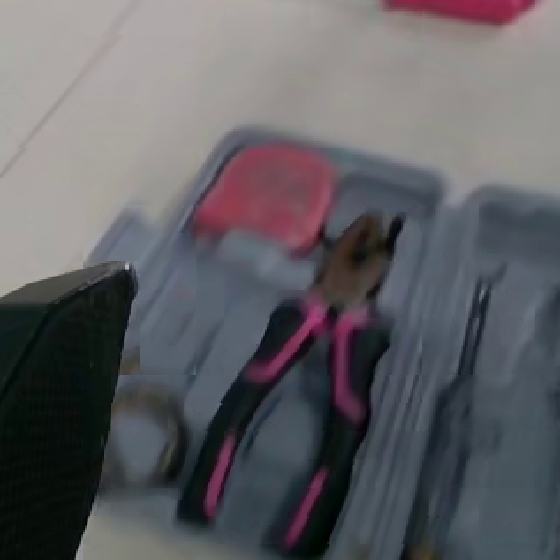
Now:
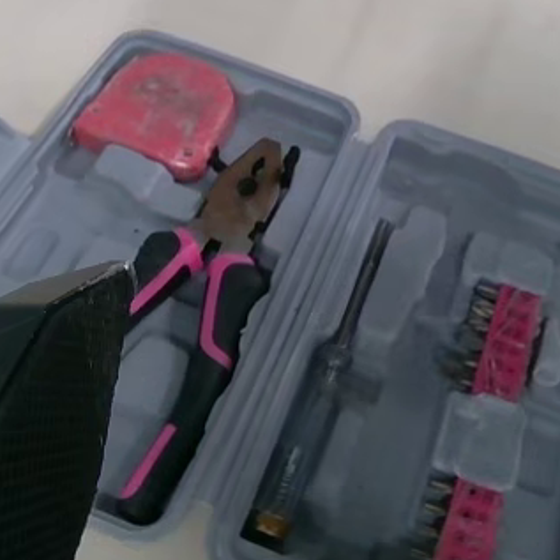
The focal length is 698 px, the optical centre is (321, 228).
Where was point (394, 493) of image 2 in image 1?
[531, 525]
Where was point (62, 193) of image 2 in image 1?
[193, 274]
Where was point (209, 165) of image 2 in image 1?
[319, 239]
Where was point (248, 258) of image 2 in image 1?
[366, 320]
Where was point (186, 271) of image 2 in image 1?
[313, 335]
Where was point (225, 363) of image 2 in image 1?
[359, 415]
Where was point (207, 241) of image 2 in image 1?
[328, 307]
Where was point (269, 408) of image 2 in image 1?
[407, 453]
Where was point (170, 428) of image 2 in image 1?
[320, 477]
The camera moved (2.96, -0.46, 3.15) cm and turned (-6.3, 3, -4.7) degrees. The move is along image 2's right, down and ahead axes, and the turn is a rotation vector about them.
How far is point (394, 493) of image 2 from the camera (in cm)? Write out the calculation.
In image 1: (531, 525)
Lens distortion: small
With the camera's turn undone = (531, 525) rotated by (6.3, -3, 4.7) degrees = (464, 449)
Shift in x = 464 - 394 = 70 px
Pixels from centre = 464 - 321 = 143 px
Depth = (focal length * move right - pixels from centre * move ahead) / shift = (698 * 2.96 - 143 * 3.15) / 70 = (2066.08 - 450.45) / 70 = 1615.63 / 70 = 23.1 cm
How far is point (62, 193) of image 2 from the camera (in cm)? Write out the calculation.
In image 1: (193, 274)
Lens distortion: small
With the camera's turn undone = (193, 274) rotated by (6.3, -3, 4.7) degrees = (155, 185)
Shift in x = 155 - 62 = 93 px
Pixels from centre = 155 - 321 = -166 px
Depth = (focal length * move right - pixels from centre * move ahead) / shift = (698 * 2.96 - (-166) * 3.15) / 93 = (2066.08 - (-522.9)) / 93 = 2588.98 / 93 = 27.8 cm
